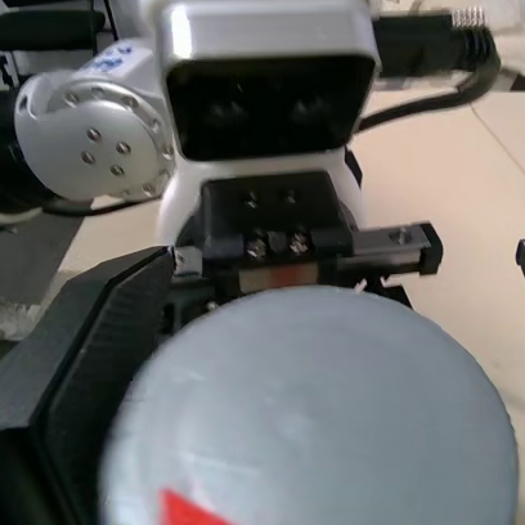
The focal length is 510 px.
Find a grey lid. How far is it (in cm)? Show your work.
Pixel: (310, 405)
Endpoints: (124, 405), (502, 405)
Span in the image = 502 - 124 = 378 px
Real span: about 5.2 cm
Depth = focal length * real span / span in the image = 510 * 5.2 / 378 = 7.0 cm
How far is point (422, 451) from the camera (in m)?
0.063
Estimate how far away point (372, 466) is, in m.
0.061
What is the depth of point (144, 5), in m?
0.096
